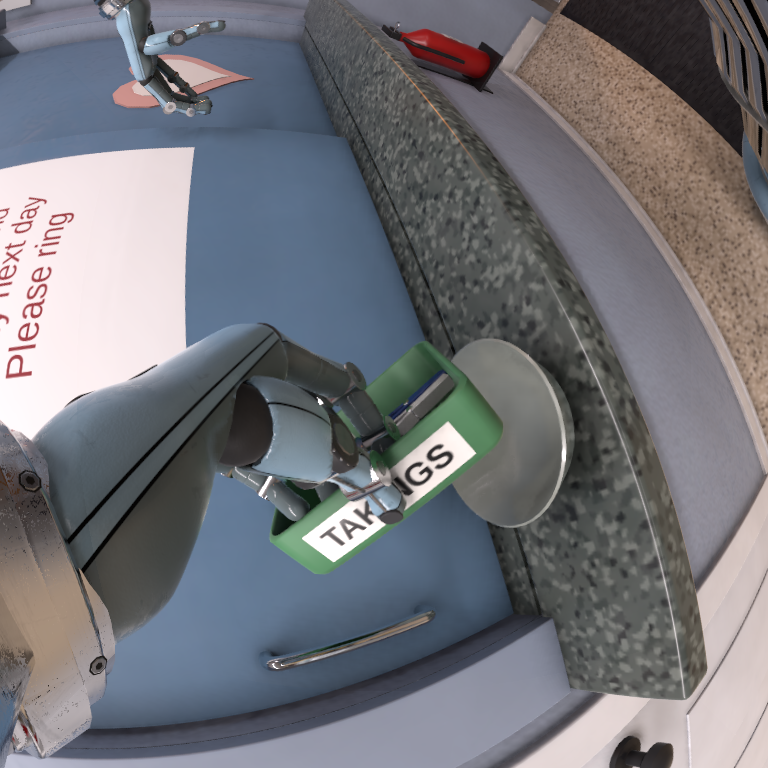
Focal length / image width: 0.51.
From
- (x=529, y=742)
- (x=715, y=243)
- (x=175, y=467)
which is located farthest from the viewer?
(x=715, y=243)

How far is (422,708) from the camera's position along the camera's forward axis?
8.80 inches

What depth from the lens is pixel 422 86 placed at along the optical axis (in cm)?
40.2

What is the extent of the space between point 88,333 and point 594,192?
118.0cm

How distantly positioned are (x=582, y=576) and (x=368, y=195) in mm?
546

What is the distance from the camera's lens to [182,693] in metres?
0.206

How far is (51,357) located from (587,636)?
546 mm

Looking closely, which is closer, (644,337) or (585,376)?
(585,376)

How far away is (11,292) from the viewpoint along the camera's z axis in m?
0.274

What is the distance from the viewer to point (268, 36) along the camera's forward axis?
0.819m

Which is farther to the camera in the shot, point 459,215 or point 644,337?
point 644,337

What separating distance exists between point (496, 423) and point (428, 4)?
1.727 metres

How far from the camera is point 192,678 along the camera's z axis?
0.216 m

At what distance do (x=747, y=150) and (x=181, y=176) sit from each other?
1.181m

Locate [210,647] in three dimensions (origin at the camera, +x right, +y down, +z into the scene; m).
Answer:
(-0.134, 0.203, 0.234)

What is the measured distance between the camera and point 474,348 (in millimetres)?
307

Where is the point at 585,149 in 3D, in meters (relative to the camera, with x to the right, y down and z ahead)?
(0.729, -0.849, 1.109)

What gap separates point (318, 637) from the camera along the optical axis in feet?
0.880

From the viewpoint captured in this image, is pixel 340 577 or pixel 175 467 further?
pixel 340 577

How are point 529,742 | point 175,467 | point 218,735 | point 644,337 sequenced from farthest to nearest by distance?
point 644,337, point 529,742, point 218,735, point 175,467

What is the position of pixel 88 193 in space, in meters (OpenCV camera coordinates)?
(-0.378, -0.244, 0.358)

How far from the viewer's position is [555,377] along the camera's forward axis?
0.953ft

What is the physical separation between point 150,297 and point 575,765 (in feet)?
2.138
